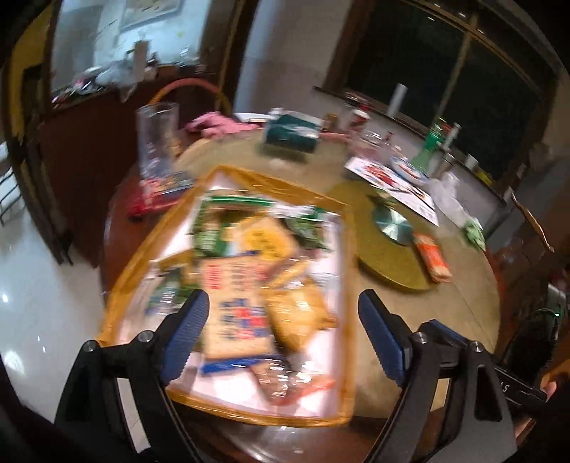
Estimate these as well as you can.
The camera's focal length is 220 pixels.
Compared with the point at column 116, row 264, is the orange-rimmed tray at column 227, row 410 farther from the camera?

No

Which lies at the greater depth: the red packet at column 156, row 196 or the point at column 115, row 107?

The point at column 115, row 107

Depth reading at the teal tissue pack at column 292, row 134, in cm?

50.8 cm

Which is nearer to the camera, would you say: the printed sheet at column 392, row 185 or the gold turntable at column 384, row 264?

The gold turntable

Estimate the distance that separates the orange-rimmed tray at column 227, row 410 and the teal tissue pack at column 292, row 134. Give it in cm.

54.9 cm

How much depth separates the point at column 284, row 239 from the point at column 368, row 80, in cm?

103.0 cm

